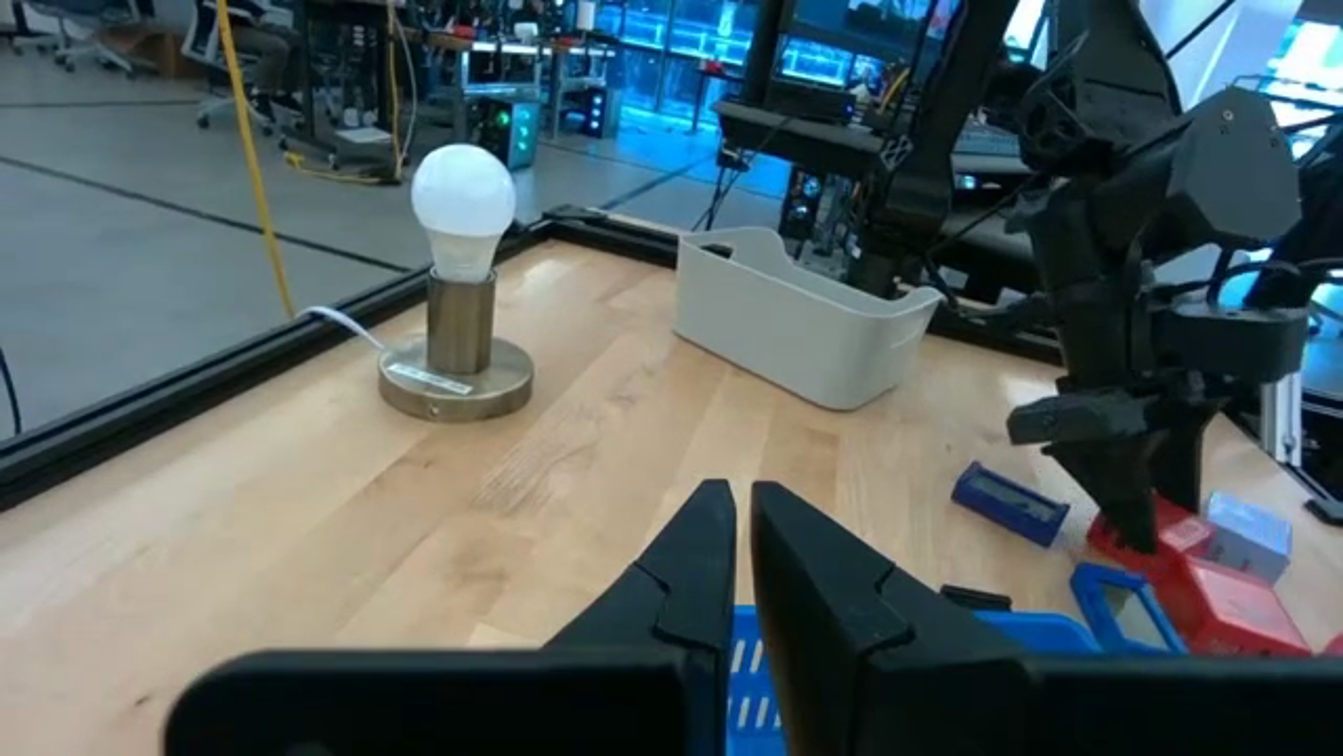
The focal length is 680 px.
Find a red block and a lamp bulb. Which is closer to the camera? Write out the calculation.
Red block: pixel (1228, 616), depth: about 32.8 cm
Lamp bulb: pixel (464, 196), depth: about 38.1 cm
Comparison: 32.8 < 38.1
Answer: red block
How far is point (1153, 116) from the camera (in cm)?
39.3
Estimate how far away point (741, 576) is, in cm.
33.7
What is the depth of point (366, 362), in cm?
45.6
